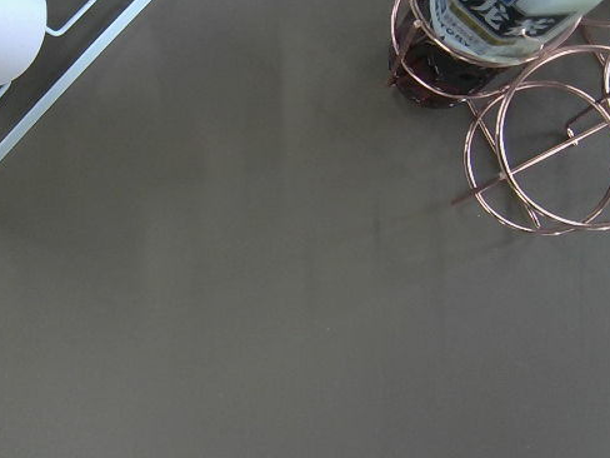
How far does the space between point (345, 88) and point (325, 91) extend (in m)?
0.01

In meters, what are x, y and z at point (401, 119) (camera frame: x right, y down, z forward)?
(0.065, -0.074, 0.400)

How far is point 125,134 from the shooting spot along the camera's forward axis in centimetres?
40.1

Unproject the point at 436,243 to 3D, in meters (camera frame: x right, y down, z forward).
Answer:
(0.088, 0.010, 0.396)

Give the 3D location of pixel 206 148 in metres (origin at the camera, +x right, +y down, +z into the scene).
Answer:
(-0.068, -0.056, 0.400)

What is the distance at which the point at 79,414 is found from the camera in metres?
0.39

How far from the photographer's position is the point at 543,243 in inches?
15.57

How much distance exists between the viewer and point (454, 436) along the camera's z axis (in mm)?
389

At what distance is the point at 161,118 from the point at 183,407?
0.657ft

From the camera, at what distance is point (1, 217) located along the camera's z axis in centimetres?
39.9

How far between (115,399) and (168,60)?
23.8 cm

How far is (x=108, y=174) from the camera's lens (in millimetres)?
400

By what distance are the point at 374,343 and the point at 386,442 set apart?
0.07 m

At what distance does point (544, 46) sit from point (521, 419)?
0.24m

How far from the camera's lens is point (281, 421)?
390 millimetres

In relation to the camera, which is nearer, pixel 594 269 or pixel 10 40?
pixel 10 40

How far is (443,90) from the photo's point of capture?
0.34 metres

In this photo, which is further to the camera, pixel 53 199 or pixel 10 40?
pixel 53 199

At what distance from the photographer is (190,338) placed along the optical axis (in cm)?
39.4

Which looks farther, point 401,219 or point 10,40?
point 401,219

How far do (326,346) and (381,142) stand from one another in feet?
0.47
